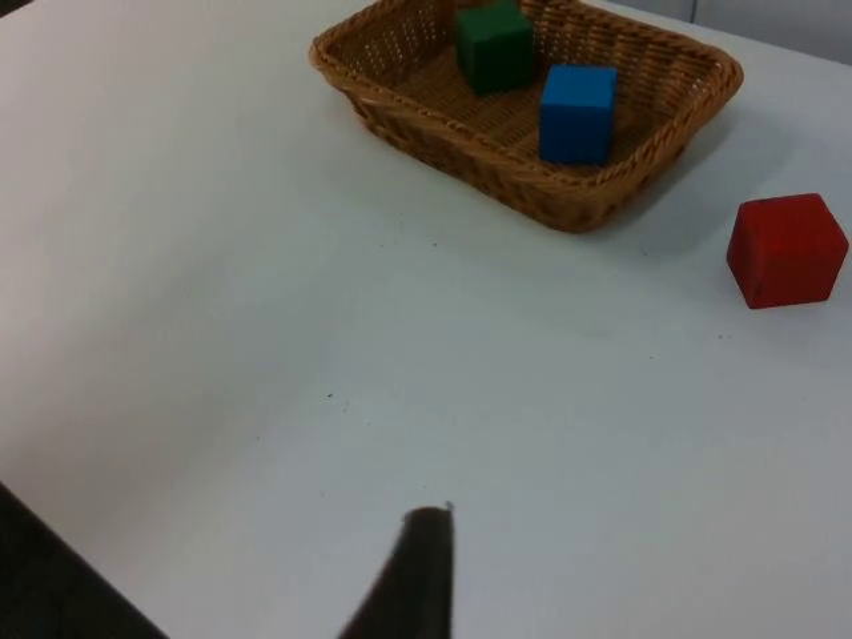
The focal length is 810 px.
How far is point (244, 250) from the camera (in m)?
0.59
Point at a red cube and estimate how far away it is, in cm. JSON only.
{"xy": [788, 246], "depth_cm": 48.1}
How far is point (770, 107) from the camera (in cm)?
65.1
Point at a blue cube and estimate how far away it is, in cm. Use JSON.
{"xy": [578, 100], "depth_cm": 57.3}
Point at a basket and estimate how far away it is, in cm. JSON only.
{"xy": [389, 56], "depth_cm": 69.0}
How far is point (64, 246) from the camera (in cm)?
61.1
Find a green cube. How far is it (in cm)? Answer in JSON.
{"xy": [495, 49], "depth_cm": 64.8}
